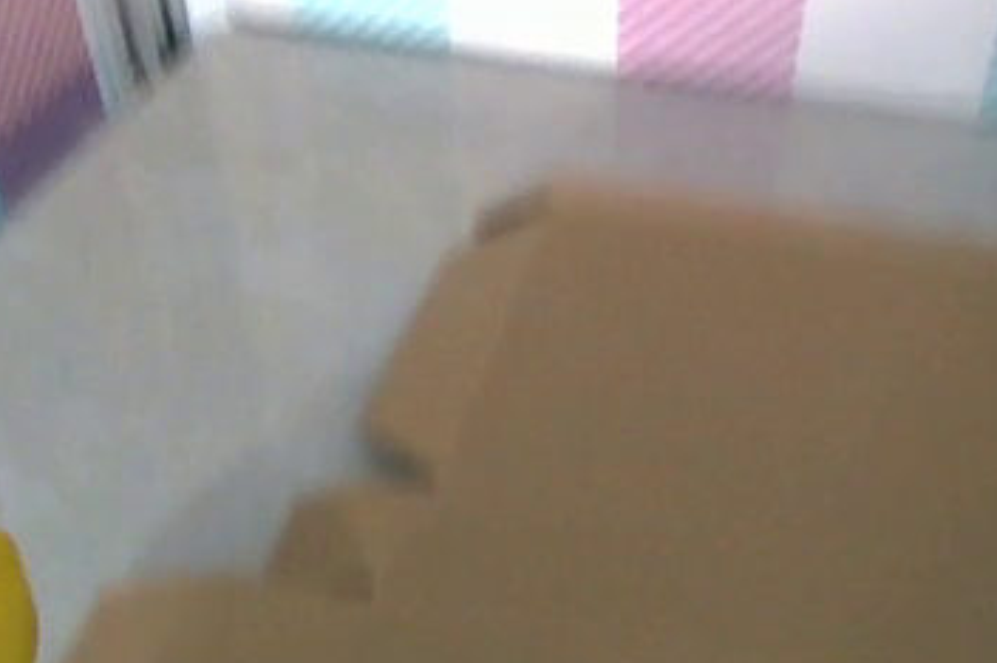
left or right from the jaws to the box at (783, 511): Right
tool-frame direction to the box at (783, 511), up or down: Down
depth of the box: 31 centimeters
